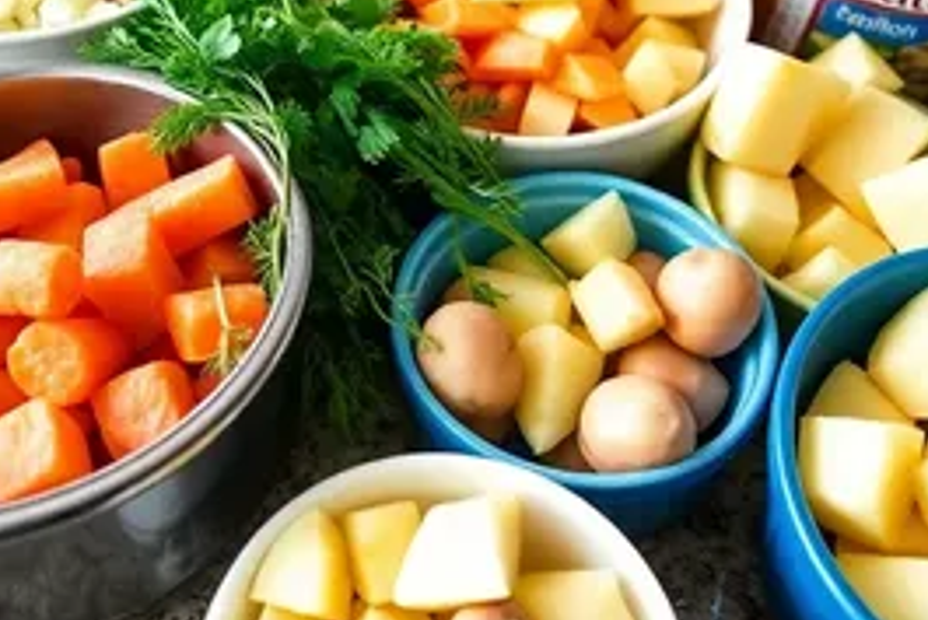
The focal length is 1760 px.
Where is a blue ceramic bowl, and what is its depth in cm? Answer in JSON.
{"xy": [656, 236], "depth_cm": 57.1}
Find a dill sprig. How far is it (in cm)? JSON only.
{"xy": [316, 124], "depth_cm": 55.8}
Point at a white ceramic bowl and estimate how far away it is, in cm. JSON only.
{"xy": [544, 548], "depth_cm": 49.5}
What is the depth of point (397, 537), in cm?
48.5
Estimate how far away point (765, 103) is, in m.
0.565
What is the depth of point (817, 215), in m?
0.587
